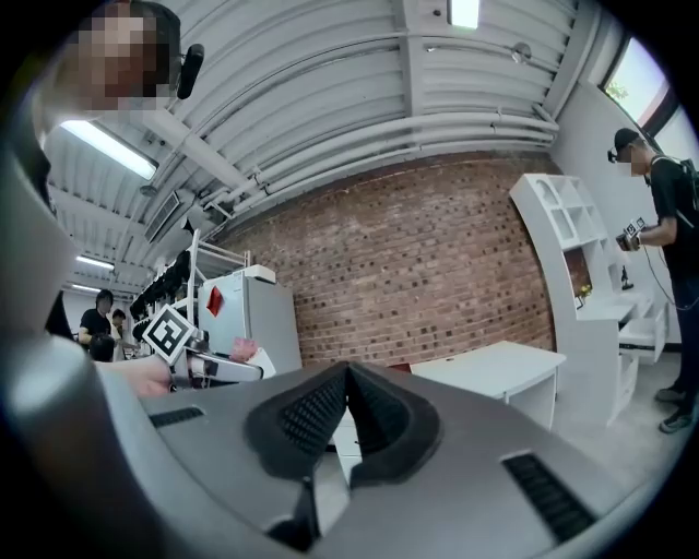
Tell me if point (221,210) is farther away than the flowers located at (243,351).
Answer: Yes
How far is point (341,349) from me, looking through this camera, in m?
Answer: 1.238
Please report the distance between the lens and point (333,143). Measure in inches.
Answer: 44.6
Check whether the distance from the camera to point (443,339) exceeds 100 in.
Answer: No
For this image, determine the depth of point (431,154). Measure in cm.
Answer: 134.1
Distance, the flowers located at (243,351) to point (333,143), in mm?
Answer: 1547
